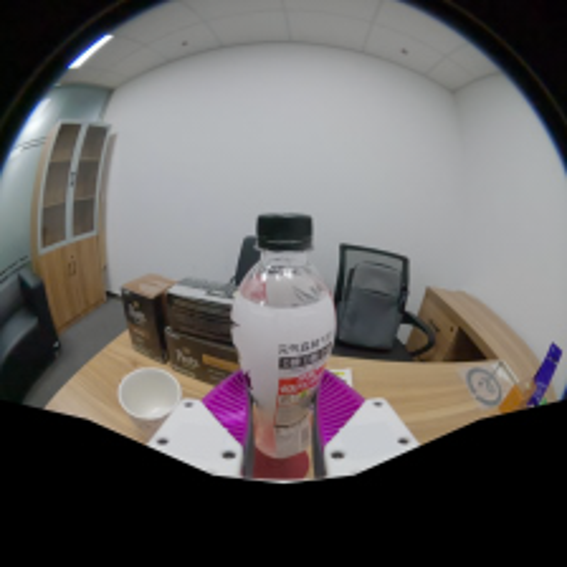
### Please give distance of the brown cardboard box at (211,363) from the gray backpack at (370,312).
Around 850 millimeters.

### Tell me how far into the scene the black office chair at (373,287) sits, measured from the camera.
Around 1015 millimeters.

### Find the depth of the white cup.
Around 244 millimeters.

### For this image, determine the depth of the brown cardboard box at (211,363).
Around 327 millimeters.

